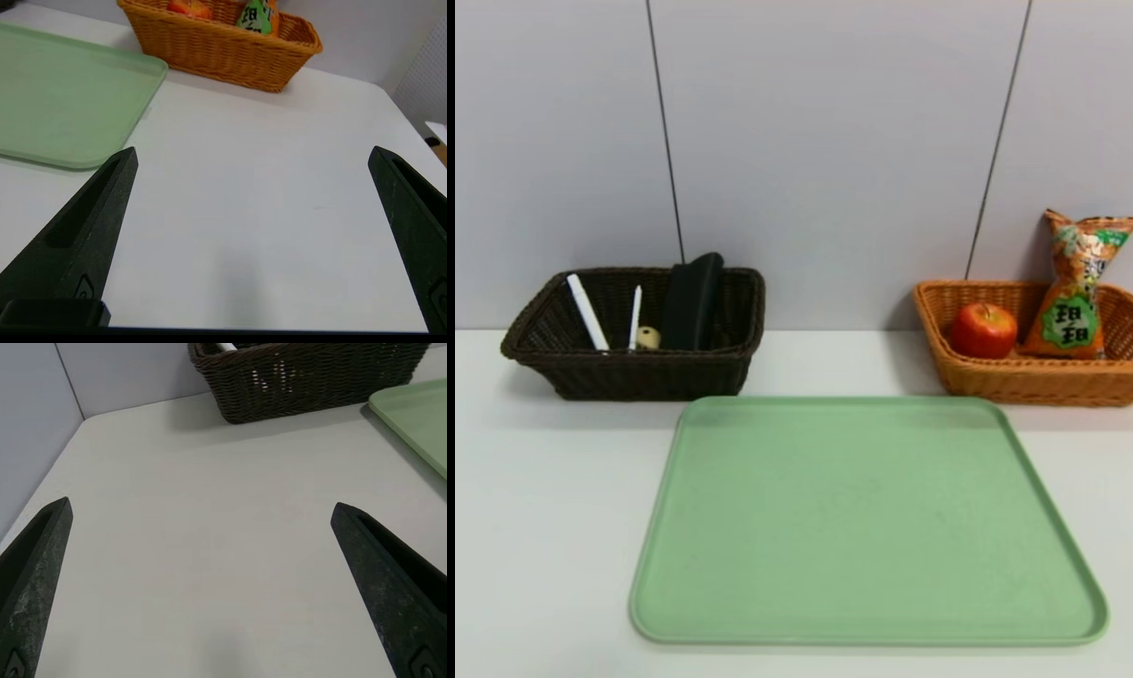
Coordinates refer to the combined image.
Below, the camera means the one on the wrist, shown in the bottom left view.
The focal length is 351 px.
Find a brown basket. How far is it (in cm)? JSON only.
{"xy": [305, 376], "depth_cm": 41.7}
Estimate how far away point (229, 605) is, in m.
0.250
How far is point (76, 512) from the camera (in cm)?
39.3
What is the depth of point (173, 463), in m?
0.430
